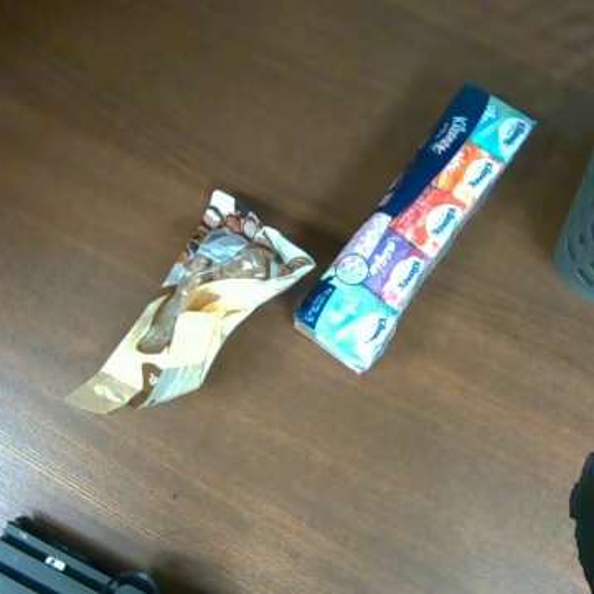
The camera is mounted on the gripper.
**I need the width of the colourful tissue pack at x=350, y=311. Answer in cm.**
Approximately 6.8 centimetres

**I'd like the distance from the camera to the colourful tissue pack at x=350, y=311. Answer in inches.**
Approximately 16.5 inches

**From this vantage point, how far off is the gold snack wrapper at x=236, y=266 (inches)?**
Approximately 17.0 inches

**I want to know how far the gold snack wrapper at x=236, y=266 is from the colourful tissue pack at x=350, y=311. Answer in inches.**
Approximately 3.9 inches

